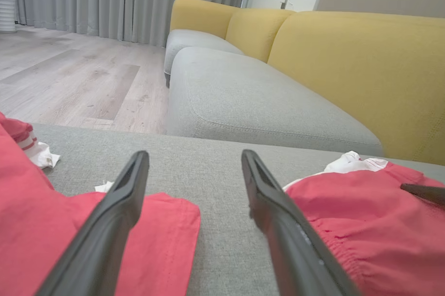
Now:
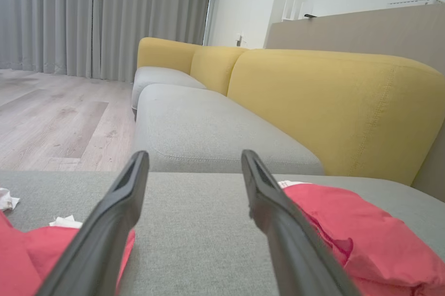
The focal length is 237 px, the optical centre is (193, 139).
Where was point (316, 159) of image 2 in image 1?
[376, 139]
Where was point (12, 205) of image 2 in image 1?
[52, 163]
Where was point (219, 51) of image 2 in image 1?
[261, 14]
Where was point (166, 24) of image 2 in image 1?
out of view
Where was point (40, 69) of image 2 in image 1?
[73, 30]
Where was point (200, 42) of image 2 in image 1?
[238, 4]
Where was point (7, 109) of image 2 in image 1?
[42, 67]
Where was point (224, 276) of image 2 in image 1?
hidden
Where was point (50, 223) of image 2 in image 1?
[96, 187]
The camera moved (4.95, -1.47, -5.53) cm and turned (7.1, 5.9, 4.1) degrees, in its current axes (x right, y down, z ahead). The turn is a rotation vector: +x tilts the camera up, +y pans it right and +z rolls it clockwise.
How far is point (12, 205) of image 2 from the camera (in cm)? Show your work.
In image 1: (52, 163)
Lens distortion: too large to triangulate
Depth by eye ≈ 27.8 cm
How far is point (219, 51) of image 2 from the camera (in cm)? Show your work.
In image 1: (261, 14)
Lens distortion: small
Corrected for the turn = (261, 14) rotated by (-7.1, -5.9, -4.1) degrees = (225, 48)
Shift in x = 225 − 219 = 6 px, too small to triangulate
Depth by eye ≈ 191.2 cm
